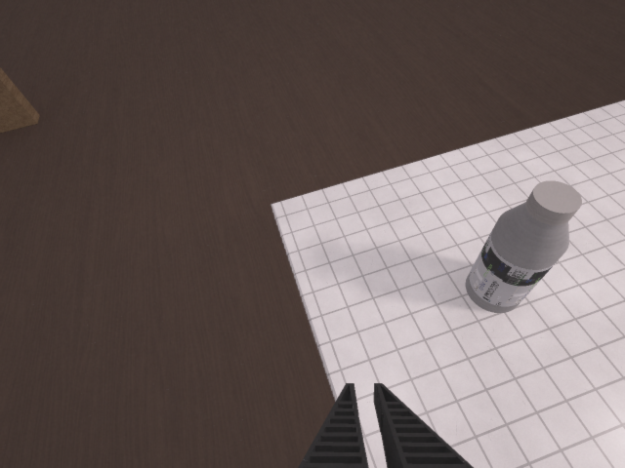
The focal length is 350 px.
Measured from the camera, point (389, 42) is 217.9 cm away.
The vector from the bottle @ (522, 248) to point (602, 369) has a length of 14.4 cm.
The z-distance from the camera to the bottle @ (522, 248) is 26.3 cm.
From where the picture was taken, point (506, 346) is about 31.9 cm away.
